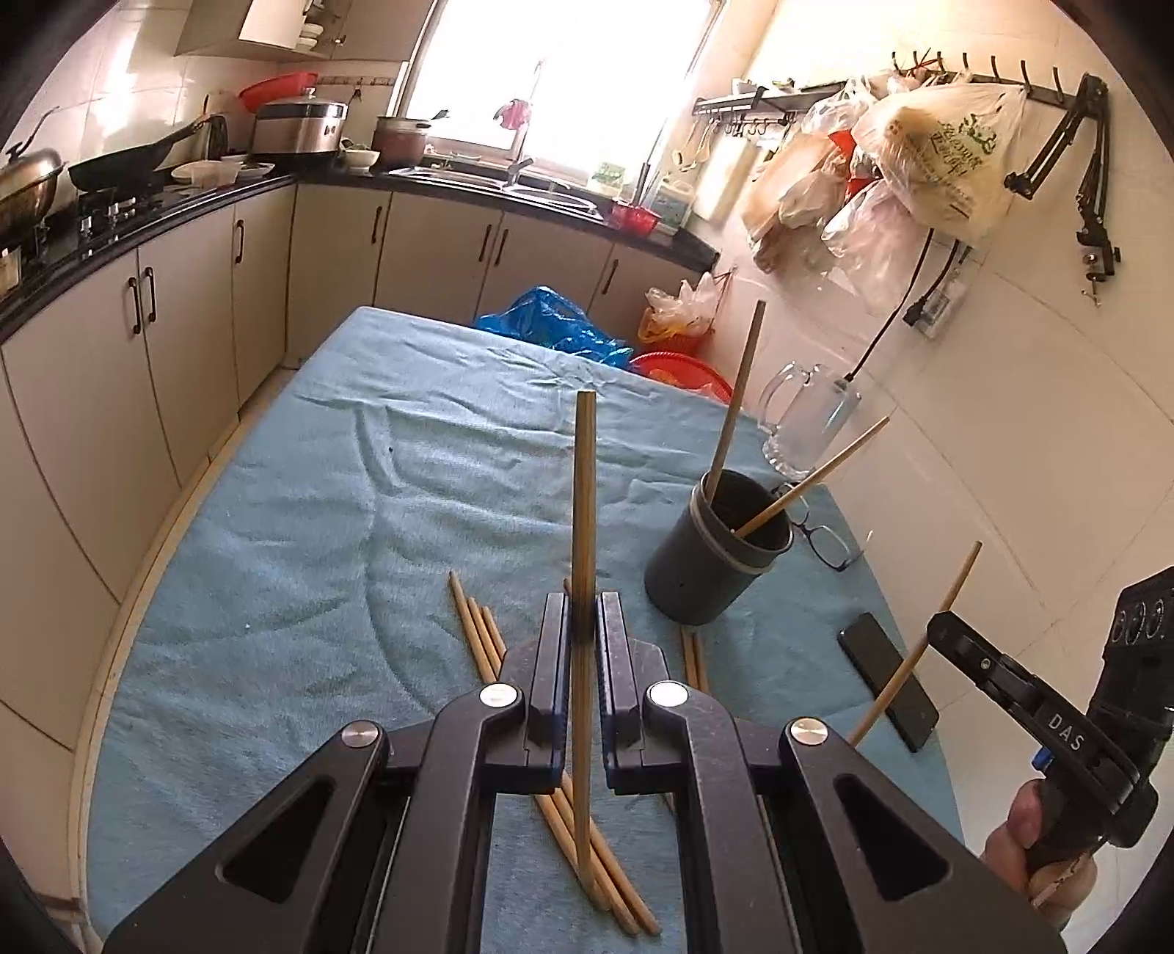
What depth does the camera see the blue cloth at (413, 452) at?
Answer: 36.9 cm
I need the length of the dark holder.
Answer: 12.6 cm
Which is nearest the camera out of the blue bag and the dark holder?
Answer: the dark holder
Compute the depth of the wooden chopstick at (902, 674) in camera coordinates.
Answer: 16.7 cm
